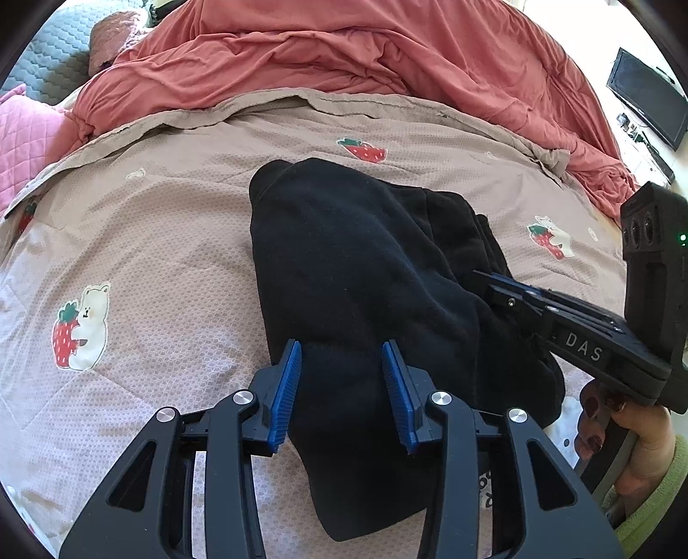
Let me know the depth of the beige strawberry-print bed cover at (164, 224).
Roughly 21.9 centimetres.
depth check: the black fleece garment at (357, 275) beyond the rumpled coral duvet at (353, 56)?
No.
So how far away from us is the spot at pixel (210, 105) in this picture?
Roughly 32.1 centimetres.
Is distance camera to the spot at pixel (391, 232) smaller than 39 centimetres?
Yes.
distance the rumpled coral duvet at (353, 56) and the beige strawberry-print bed cover at (164, 224)
Roughly 42.9 centimetres.
How much distance separates the camera from the spot at pixel (416, 487)?
Roughly 9.3 centimetres.
Checking: how far is the spot at pixel (186, 312) from my camera right now?
Roughly 17.9 centimetres.
which is deeper the spot at pixel (493, 219) or the spot at pixel (441, 147)
The spot at pixel (441, 147).
